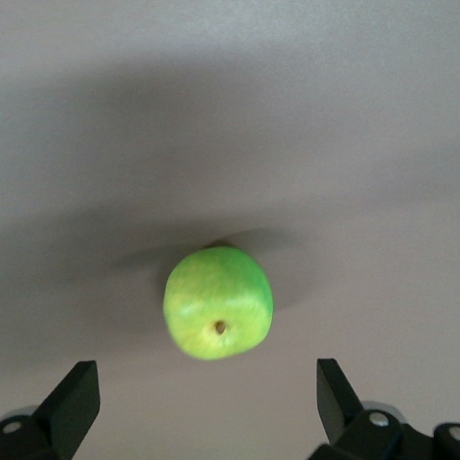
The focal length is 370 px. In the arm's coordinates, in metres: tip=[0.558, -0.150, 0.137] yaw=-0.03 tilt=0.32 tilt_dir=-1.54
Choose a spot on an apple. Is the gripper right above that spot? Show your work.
Apple: pixel (218, 303)
Where the gripper would land: (212, 226)
Error right in the image ≈ 0.004 m
Error up in the image ≈ -0.031 m
Image right, in the arm's axes = (cos(yaw), sin(yaw)) = (cos(-0.03), sin(-0.03)) = (1.000, -0.030)
Image up, in the arm's axes = (-sin(yaw), cos(yaw)) = (0.030, 1.000)
Move = error right * image right + error up * image up = 0.004 * (1.000, -0.030) + (-0.031) * (0.030, 1.000) = (0.003, -0.031) m
Target = tip + move = (0.558, -0.150) + (0.003, -0.031) = (0.561, -0.181) m
Length of the move = sqrt(0.003^2 + (-0.031)^2) = 0.031 m
Lined up (within 0.02 m)? 0.031 >= 0.02, so no
